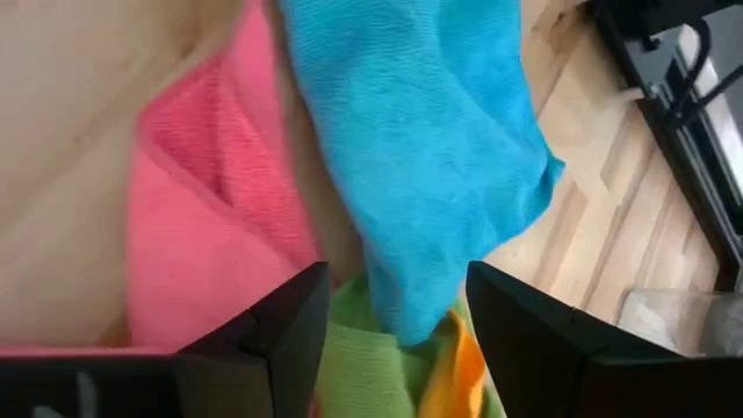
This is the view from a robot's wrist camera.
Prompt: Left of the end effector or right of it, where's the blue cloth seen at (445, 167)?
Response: Going by the photo, right.

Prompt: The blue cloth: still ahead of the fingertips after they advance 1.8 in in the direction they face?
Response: yes

